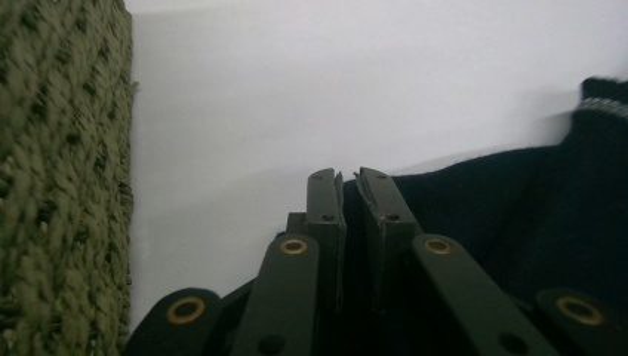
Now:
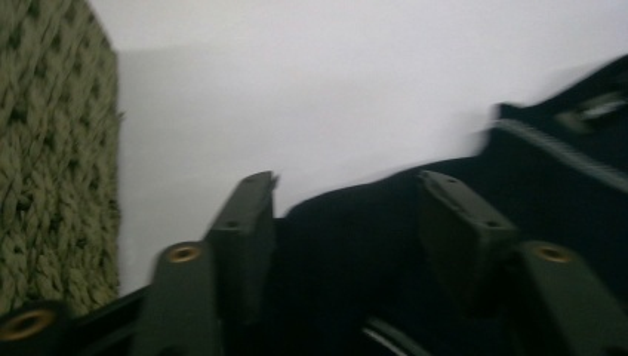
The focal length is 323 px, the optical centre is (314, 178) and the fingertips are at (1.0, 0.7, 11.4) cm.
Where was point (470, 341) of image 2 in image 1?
out of view
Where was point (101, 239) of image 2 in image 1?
[108, 231]
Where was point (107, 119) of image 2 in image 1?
[117, 89]
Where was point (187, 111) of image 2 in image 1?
[207, 83]
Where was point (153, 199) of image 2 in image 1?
[169, 183]
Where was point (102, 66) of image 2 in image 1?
[113, 28]
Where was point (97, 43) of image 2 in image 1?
[106, 3]
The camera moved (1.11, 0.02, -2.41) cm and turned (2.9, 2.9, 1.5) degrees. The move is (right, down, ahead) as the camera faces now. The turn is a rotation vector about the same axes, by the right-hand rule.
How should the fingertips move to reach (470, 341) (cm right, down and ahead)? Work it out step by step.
Same point in image 1: out of view, so can't triangulate
Depth by eye ≈ 10.4 cm
Right of the camera = (x − centre x) × depth ÷ focal length = (470 − 314) × 10.4 ÷ 323 = 5.0 cm
Down from the camera = (y − centre y) × depth ÷ focal length = (341 − 178) × 10.4 ÷ 323 = 5.2 cm
Offset = (right, down, depth) − fingertips = (5.0, 5.2, 10.4) − (1.0, 0.7, 11.4) = (4.0, 4.5, -1.0) cm
Would closing now pinch that exact spot? no
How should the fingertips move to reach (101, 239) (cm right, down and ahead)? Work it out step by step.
Same point in image 1: (108, 231)
Lens distortion: small
With the camera's turn undone = (108, 231) rotated by (-2.9, -2.9, -1.5) degrees = (84, 256)
Shift in x = 84 − 101 = -17 px
Pixels from centre = 84 − 314 = -230 px
Depth = (focal length × move right − pixels from centre × move ahead) ÷ shift = (323 × 1.11 − (-230) × (-2.41)) ÷ (-17) = (358.53 − 554.3) ÷ (-17) = -195.77 ÷ (-17) = 11.5 cm
Right of the camera = (x − centre x) × depth ÷ focal length = (101 − 314) × 11.5 ÷ 323 = -7.6 cm
Down from the camera = (y − centre y) × depth ÷ focal length = (239 − 178) × 11.5 ÷ 323 = 2.2 cm
Offset = (right, down, depth) − fingertips = (-7.6, 2.2, 11.5) − (1.0, 0.7, 11.4) = (-8.6, 1.5, 0.1) cm
Would closing now pinch that exact spot? no
